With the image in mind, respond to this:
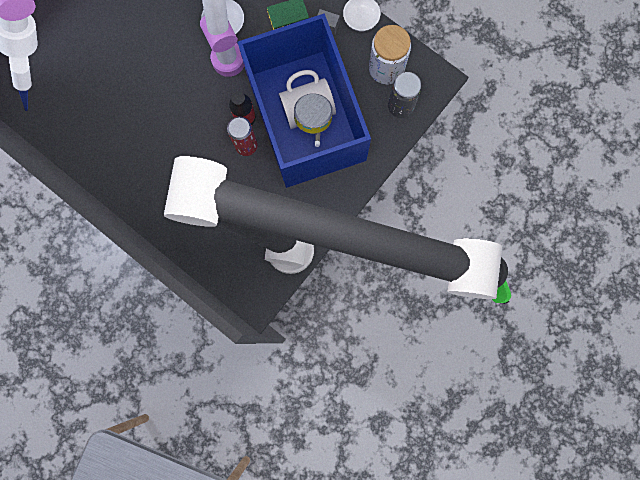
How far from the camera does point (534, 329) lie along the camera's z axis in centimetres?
232.5

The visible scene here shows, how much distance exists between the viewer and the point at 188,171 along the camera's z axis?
3.227 ft

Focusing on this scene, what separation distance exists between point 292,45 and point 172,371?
1295 mm

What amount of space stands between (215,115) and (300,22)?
0.308 meters

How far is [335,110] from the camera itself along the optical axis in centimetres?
151.5

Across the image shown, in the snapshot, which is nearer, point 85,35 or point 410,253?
point 410,253

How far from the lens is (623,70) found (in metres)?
2.469

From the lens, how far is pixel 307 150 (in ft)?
5.121

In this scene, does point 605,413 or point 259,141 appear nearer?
point 259,141

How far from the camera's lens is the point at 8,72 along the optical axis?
1.603 m

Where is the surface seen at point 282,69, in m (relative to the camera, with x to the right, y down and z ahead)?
(-0.090, -0.411, 1.593)

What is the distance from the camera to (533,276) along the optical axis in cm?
235.4

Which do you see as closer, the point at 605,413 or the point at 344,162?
the point at 344,162

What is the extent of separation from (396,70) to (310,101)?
0.725ft

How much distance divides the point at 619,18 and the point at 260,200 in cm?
207.9

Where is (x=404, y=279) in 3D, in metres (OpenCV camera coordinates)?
(0.302, 0.141, 2.358)

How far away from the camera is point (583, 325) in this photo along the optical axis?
232.6cm

